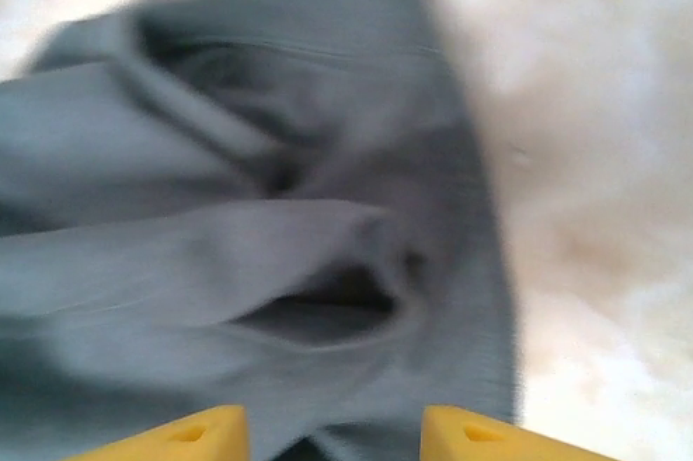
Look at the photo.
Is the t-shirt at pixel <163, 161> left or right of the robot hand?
left
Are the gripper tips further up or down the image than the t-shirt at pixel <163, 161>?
down
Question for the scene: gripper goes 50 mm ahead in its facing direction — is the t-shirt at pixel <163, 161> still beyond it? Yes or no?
yes
